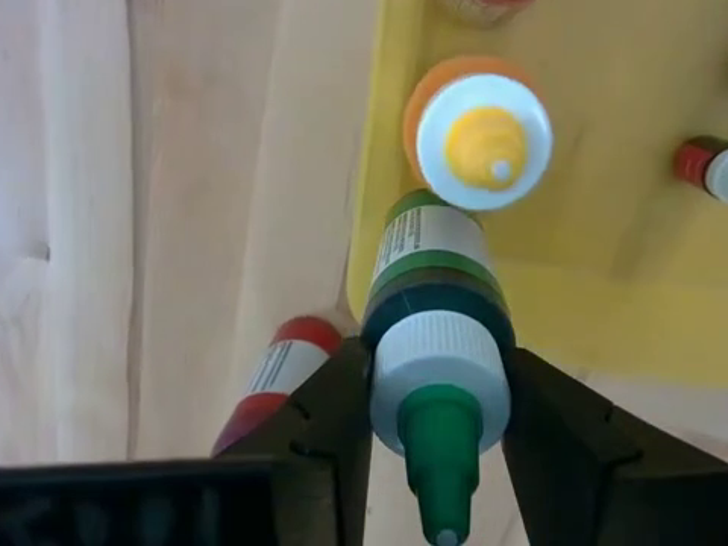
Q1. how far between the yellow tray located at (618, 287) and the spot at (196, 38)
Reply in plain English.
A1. Close to 19.7 centimetres.

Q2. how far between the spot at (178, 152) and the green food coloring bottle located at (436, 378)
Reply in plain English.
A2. Close to 16.4 centimetres.

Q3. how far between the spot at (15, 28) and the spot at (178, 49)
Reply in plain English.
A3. Close to 6.3 centimetres.

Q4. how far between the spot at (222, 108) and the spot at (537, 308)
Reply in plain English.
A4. Close to 15.6 centimetres.

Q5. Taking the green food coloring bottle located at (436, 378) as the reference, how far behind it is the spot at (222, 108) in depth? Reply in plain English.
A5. 11.1 centimetres more distance.

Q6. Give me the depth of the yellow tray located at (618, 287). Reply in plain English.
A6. The camera is 20.5 centimetres from the yellow tray located at (618, 287).

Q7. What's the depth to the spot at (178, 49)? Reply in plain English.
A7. Looks like 19.0 centimetres.

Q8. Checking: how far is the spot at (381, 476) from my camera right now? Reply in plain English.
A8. I'd say 26.3 centimetres.

